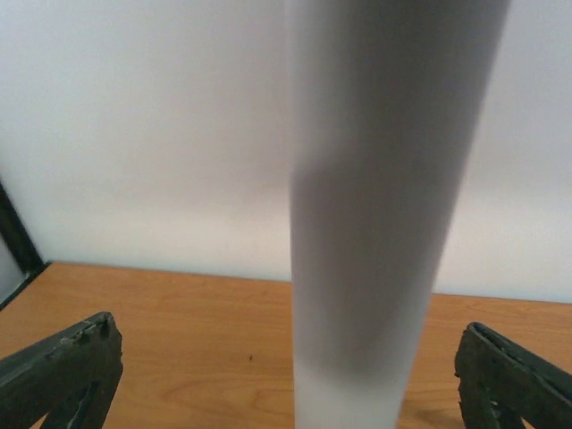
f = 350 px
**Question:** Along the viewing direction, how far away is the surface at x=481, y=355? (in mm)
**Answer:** 82 millimetres

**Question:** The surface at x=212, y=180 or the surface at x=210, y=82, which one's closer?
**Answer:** the surface at x=210, y=82

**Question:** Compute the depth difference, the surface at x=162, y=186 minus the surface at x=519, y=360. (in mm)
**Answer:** 452 millimetres

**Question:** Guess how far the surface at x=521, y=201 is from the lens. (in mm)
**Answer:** 445 millimetres

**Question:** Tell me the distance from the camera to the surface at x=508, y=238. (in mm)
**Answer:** 476 millimetres

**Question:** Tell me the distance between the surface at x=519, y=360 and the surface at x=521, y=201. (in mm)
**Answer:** 456 millimetres

